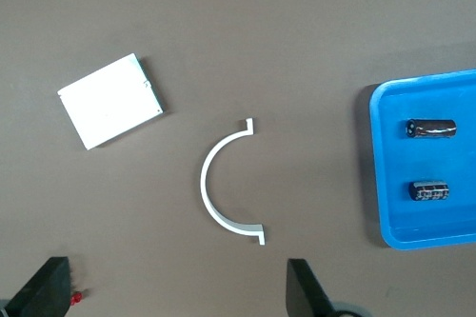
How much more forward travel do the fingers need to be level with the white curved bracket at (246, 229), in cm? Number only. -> 40.9
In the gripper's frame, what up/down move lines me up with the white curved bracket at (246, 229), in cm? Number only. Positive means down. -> 11.7
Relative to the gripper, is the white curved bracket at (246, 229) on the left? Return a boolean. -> False
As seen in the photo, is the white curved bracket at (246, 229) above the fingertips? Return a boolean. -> True
